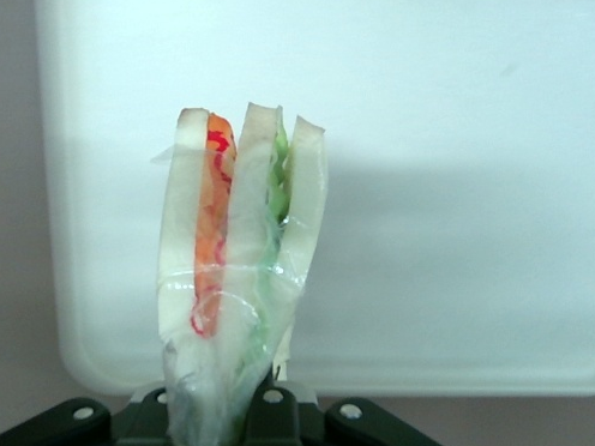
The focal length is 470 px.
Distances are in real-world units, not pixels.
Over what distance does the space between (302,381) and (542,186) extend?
20.1 cm

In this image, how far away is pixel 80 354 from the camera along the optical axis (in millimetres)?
297

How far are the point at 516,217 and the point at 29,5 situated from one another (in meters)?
0.316

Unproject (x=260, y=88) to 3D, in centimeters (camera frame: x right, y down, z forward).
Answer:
(-2.1, -7.8, 26.8)

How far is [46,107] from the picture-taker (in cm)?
25.7

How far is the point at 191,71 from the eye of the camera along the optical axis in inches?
10.26

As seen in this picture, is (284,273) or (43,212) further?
(43,212)

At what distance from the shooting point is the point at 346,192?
289 millimetres

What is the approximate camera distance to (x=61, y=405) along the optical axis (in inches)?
4.25

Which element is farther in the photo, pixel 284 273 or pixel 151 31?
pixel 151 31

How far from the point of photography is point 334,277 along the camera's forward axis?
302mm

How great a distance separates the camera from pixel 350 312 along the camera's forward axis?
1.015ft

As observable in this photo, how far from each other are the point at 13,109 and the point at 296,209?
0.216m

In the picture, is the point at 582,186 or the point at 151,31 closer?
the point at 151,31

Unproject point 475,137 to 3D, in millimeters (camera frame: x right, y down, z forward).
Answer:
(108, -53, 290)

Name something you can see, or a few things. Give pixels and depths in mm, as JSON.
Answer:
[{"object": "tray", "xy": [457, 133], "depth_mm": 288}, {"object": "wrapped sandwich", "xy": [239, 253], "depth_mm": 121}]

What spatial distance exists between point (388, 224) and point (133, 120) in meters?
0.167

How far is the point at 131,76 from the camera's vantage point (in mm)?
257
